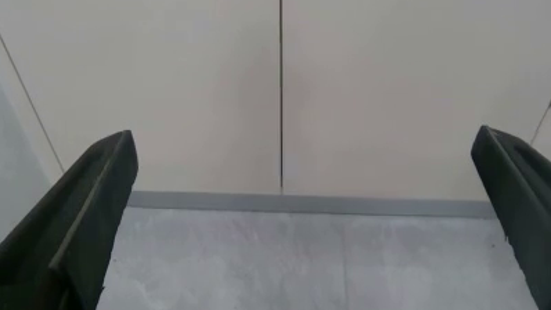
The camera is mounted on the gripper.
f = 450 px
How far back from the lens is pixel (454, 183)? The camera is 0.815 metres from pixel (454, 183).
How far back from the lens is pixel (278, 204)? The camera is 0.961 metres from pixel (278, 204).
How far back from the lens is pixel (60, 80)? The camera is 0.688 metres from pixel (60, 80).
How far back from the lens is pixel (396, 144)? The camera is 0.755 metres from pixel (396, 144).
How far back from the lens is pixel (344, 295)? The camera is 0.818 metres from pixel (344, 295).
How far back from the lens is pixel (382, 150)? The camera is 0.766 metres from pixel (382, 150).
